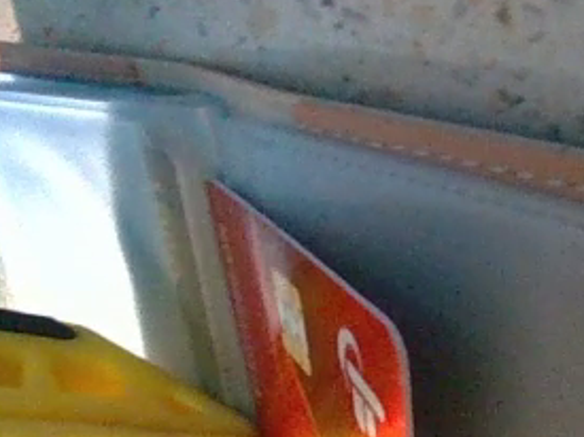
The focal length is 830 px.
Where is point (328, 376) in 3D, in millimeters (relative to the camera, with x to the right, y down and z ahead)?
(4, 17, 87)

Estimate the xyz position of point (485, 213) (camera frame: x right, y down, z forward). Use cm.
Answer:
(1.7, 0.0, 7.3)

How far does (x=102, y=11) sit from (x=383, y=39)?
64 mm

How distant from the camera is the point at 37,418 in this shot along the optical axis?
4.51 inches

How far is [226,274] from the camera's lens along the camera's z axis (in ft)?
0.374

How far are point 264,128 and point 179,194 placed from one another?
0.022 m

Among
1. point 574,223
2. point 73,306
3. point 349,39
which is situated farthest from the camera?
point 73,306

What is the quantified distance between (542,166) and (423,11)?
2.1cm

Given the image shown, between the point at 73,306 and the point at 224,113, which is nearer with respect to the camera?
the point at 224,113

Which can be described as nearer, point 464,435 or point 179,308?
point 464,435

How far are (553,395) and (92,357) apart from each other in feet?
0.258

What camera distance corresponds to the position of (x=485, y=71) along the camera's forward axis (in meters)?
0.077

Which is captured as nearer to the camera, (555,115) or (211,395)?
(555,115)

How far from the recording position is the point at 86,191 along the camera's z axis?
0.130m

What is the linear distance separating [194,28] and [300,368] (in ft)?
0.162

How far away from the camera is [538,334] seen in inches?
2.85

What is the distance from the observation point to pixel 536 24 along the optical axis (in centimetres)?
7.1

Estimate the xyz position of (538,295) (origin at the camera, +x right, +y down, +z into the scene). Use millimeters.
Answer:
(22, 7, 71)

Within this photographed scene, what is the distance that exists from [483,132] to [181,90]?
0.053m

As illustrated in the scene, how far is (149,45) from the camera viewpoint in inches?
5.04

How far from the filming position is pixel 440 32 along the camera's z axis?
8.0 centimetres

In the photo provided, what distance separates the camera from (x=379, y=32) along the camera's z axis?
0.287 feet

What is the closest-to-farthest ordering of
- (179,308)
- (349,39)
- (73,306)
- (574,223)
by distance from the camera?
(574,223) < (349,39) < (179,308) < (73,306)
